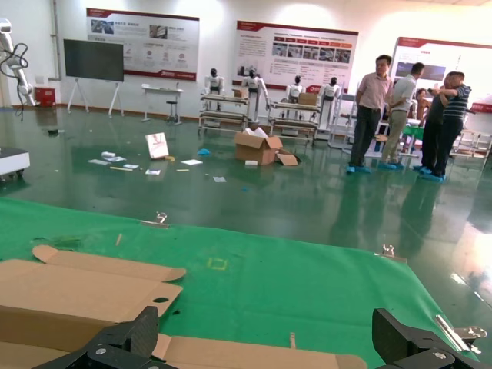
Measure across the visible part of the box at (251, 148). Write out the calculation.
Physical span: about 57.3 cm
Edges: (236, 146), (274, 151)
Span in the image = sqrt((274 - 236)^2 + (151 - 146)^2) = 38 px
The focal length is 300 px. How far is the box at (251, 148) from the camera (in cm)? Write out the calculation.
Depth = focal length * physical span / span in the image = 300 * 57.3 / 38 = 452.4 cm
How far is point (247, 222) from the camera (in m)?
2.676
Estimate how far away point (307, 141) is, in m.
6.138
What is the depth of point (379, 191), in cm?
376.4
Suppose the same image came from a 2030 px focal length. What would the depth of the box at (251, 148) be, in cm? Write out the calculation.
Depth = focal length * physical span / span in the image = 2030 * 57.3 / 38 = 3061.0 cm
